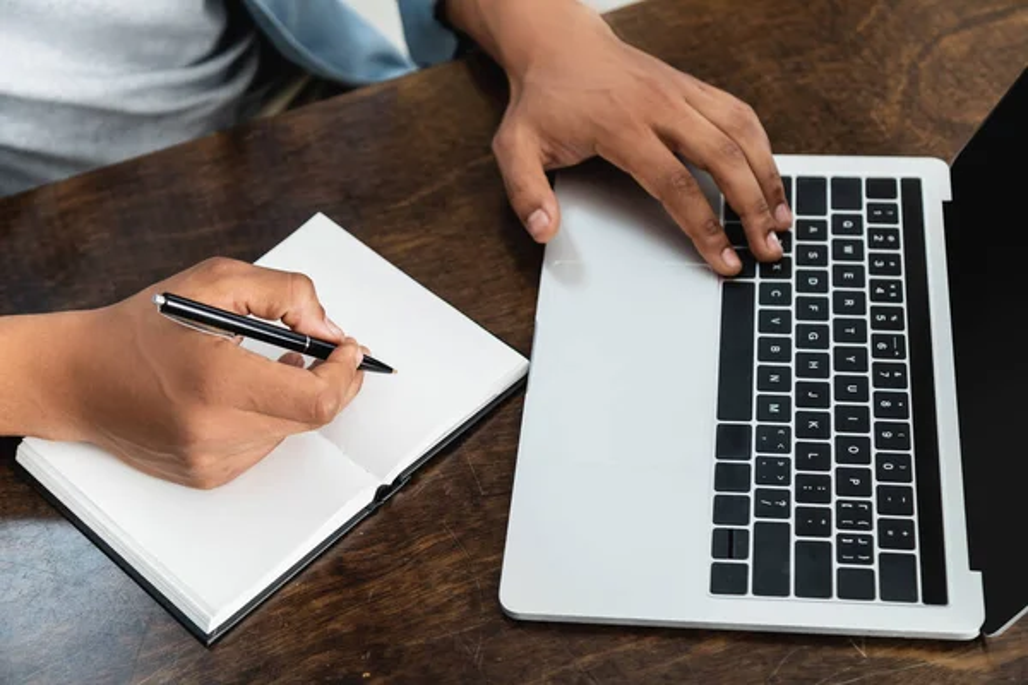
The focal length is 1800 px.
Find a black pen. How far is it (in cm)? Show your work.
Position in the image: (251, 329)
Opposite edges: (155, 302), (394, 370)
Size in the image = sqrt((394 - 155)^2 + (370 - 302)^2) = 248 px
Real size: about 14.9 cm
Distance = focal length * real size / size in the image = 1800 * 14.9 / 248 = 108.1 cm
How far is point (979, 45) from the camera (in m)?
1.327
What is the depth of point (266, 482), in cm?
112.6
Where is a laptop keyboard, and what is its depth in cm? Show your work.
Position in the image: (830, 406)
Opposite edges: (819, 598), (840, 180)
Size in the image = sqrt((840 - 819)^2 + (598 - 180)^2) = 419 px
Real size: about 26.6 cm
Distance = focal length * real size / size in the image = 1800 * 26.6 / 419 = 114.3 cm
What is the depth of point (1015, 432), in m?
1.068
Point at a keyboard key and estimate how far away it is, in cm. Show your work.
Position in the image: (737, 351)
Opposite edges: (734, 420), (737, 281)
Size in the image = sqrt((737 - 734)^2 + (420 - 281)^2) = 139 px
Real size: about 9.1 cm
Distance = focal length * real size / size in the image = 1800 * 9.1 / 139 = 117.8 cm
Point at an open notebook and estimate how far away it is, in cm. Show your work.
Position in the image: (305, 468)
Opposite edges: (127, 571), (470, 321)
Size in the image = sqrt((470 - 127)^2 + (571 - 321)^2) = 424 px
Real size: about 26.6 cm
Distance = focal length * real size / size in the image = 1800 * 26.6 / 424 = 112.9 cm
